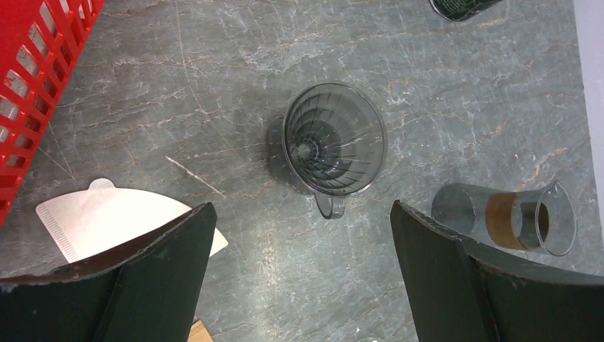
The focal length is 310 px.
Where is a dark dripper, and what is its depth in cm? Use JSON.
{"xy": [335, 139], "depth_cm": 32.9}
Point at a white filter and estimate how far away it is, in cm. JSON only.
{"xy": [114, 217], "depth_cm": 27.0}
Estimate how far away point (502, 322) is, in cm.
6.6
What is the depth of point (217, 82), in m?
0.32
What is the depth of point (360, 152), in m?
0.31
